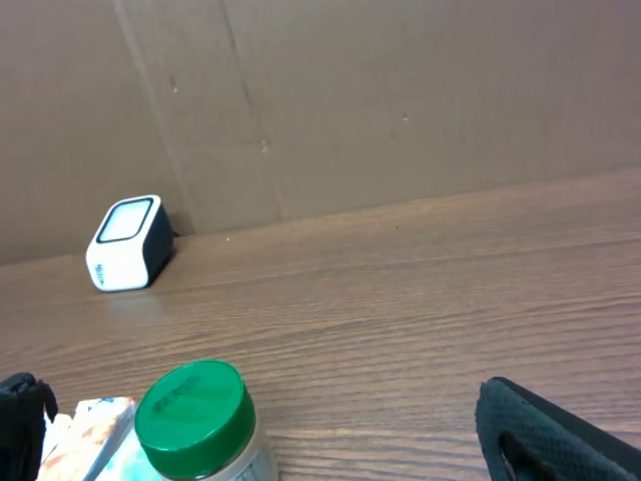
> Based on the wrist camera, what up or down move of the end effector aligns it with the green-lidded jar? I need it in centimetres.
down 11.5
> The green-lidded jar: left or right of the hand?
left
